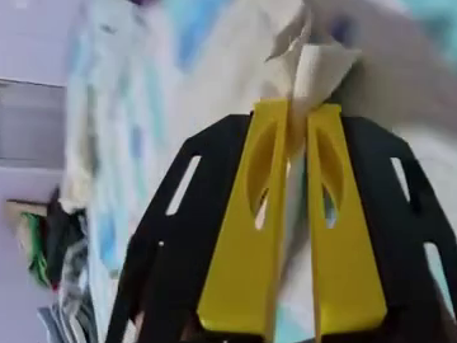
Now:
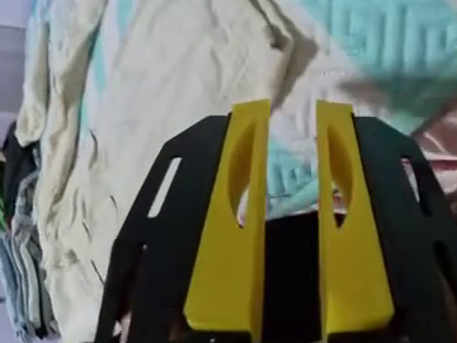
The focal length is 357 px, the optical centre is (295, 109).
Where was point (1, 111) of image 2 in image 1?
[42, 167]
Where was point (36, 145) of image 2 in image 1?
[82, 213]
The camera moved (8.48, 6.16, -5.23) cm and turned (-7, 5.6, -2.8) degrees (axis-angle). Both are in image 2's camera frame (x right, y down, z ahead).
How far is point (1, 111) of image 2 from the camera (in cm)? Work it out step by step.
Same point in image 1: (42, 167)
Lens distortion: too large to triangulate
Depth by eye ≈ 216.6 cm
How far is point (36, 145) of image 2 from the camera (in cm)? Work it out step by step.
Same point in image 1: (82, 213)
Lens distortion: too large to triangulate
Depth by eye ≈ 104.8 cm
